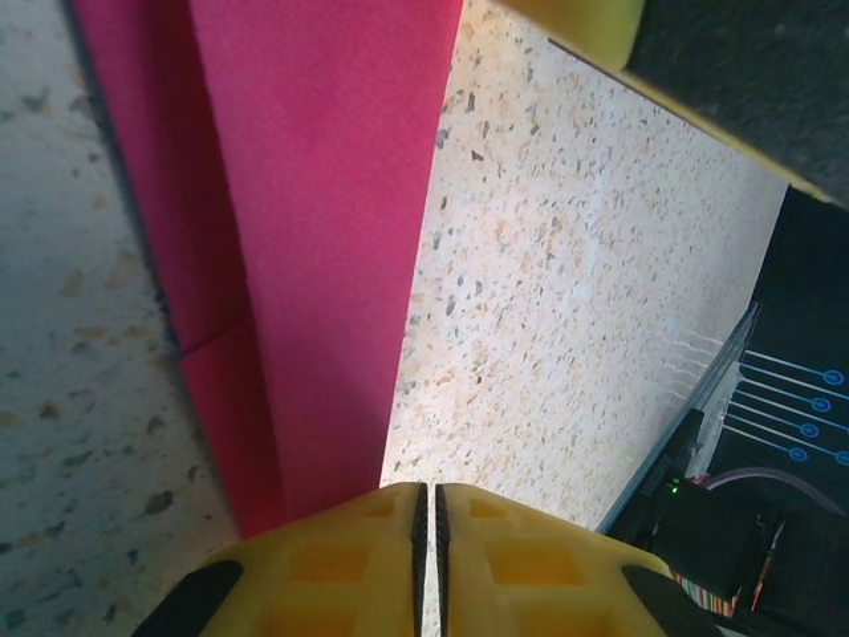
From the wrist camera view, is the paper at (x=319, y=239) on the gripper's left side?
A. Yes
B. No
A.
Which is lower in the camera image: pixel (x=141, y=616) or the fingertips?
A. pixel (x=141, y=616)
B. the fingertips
A.
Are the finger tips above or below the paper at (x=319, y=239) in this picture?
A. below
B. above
A.
